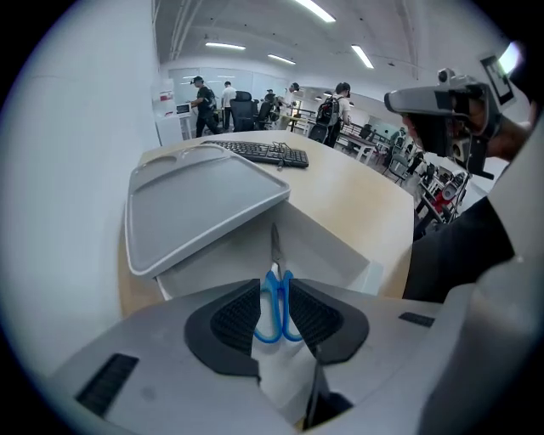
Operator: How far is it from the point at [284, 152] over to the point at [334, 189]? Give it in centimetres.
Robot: 23.3 centimetres
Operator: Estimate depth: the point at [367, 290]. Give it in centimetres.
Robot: 9.8 centimetres
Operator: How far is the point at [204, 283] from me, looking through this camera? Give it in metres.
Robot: 0.129 metres
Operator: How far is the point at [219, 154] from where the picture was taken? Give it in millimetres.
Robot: 223 millimetres
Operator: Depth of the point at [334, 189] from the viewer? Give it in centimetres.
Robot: 35.2 centimetres
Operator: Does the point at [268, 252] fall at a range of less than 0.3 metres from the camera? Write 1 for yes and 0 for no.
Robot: 1
